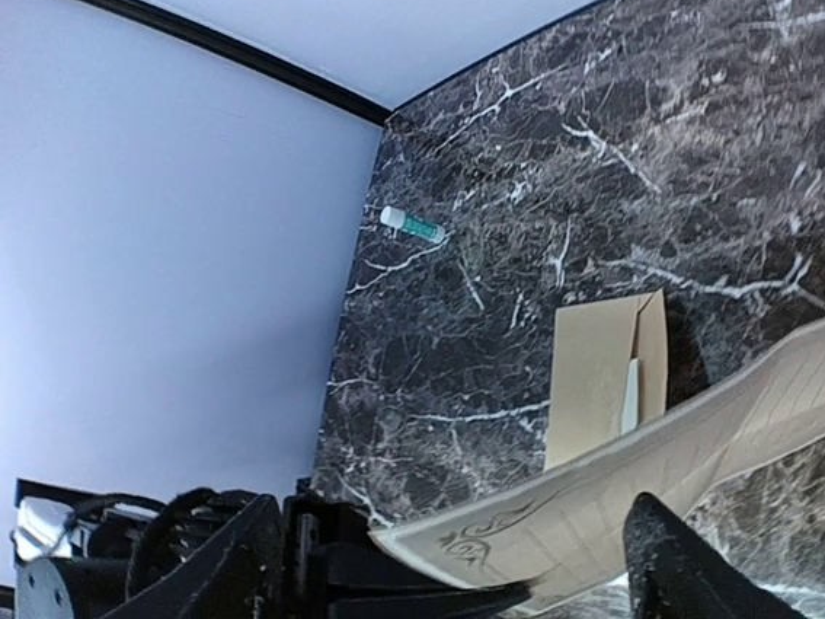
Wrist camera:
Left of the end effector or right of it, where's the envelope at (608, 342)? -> Right
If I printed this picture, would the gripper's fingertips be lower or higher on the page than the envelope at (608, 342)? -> Lower
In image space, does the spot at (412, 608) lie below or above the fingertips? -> Below
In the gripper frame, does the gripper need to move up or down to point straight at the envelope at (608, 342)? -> Down
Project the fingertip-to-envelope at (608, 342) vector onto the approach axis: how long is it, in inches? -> 11.4 in
